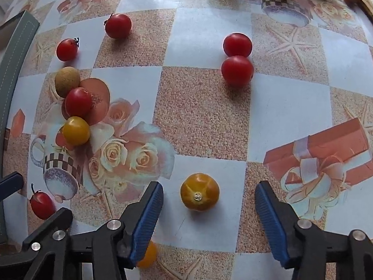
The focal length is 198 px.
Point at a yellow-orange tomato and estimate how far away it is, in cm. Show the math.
Position in the image: (200, 191)
Edges: (180, 188), (219, 195)
Apparent span = sqrt((219 - 180)^2 + (195 - 188)^2) = 40 px
Actual span ≈ 2.2 cm
Depth = focal length * actual span / apparent span = 198 * 2.2 / 40 = 10.9 cm
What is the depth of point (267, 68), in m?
0.14
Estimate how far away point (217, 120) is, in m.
0.13
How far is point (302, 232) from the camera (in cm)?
6.7
